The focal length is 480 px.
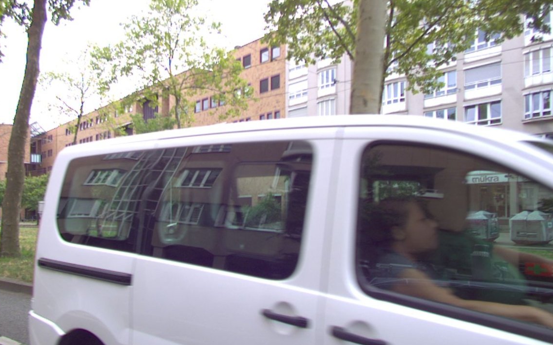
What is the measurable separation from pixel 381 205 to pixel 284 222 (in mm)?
530

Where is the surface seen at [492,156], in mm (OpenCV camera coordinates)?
(666, -45, 1593)

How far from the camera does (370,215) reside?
5.94 ft

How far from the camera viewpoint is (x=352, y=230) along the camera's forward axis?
5.76ft

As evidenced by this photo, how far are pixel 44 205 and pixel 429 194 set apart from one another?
2.52m

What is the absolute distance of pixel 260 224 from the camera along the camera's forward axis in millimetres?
2093

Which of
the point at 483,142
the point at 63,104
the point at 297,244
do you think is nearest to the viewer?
the point at 483,142

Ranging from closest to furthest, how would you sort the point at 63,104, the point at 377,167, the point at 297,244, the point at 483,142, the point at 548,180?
1. the point at 548,180
2. the point at 483,142
3. the point at 377,167
4. the point at 297,244
5. the point at 63,104

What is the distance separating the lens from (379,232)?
5.76 feet

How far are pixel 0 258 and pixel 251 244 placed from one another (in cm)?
1057

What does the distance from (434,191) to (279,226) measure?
4.86 feet

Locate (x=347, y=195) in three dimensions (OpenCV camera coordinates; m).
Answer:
(0.27, 0.09, 1.90)

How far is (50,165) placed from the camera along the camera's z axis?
314cm

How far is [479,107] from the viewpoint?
172 centimetres

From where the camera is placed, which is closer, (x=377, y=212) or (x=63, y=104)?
(x=377, y=212)

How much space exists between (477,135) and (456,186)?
159 cm

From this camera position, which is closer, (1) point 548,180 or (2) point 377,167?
(1) point 548,180

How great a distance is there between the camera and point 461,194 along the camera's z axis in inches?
126

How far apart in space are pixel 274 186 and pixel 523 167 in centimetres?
101

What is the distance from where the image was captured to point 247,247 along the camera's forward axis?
405cm

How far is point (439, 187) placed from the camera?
3.29 m

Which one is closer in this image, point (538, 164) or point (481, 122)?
point (538, 164)

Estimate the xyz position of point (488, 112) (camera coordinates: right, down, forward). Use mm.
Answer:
(694, -191, 1695)
